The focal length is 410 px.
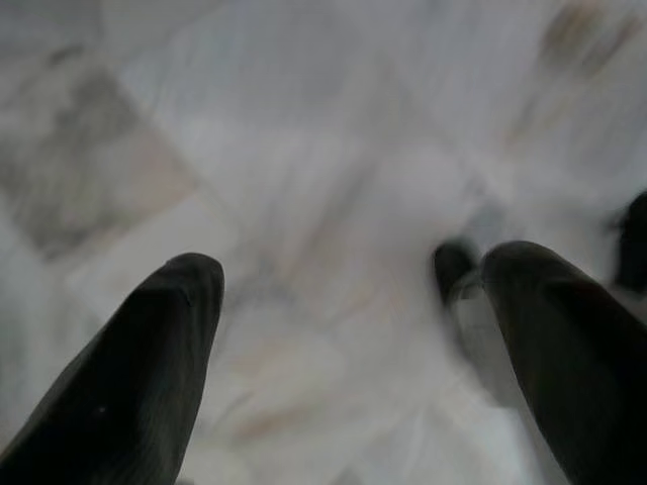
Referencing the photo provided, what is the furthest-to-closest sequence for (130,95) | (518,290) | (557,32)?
(130,95)
(557,32)
(518,290)

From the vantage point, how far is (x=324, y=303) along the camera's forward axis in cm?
63.9

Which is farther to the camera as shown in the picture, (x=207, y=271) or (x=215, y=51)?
(x=215, y=51)

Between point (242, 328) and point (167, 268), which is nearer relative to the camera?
point (167, 268)

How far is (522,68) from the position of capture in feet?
1.89

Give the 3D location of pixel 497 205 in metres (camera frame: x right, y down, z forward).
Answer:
(0.246, -0.052, 0.597)

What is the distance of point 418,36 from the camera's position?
587 mm

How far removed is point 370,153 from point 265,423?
1.509 feet

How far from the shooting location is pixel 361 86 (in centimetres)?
60.3

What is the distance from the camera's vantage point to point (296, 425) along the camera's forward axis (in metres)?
0.66

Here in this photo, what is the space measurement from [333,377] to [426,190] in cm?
32.2

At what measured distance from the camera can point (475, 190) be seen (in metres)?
0.60

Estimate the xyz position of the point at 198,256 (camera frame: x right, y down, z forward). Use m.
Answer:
(-0.031, 0.004, 0.100)

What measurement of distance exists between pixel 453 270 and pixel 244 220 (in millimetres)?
321

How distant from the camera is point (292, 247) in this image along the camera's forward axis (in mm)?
636

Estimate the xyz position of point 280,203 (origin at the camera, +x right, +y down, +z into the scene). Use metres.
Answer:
(-0.072, -0.058, 0.632)

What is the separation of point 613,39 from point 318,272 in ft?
1.71

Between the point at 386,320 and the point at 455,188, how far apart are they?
0.731 feet

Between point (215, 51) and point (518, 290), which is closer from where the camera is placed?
point (518, 290)

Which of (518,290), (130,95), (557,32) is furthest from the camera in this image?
(130,95)

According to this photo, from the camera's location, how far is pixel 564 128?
1.892 ft

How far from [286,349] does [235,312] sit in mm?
100

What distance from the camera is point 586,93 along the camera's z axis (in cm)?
56.9
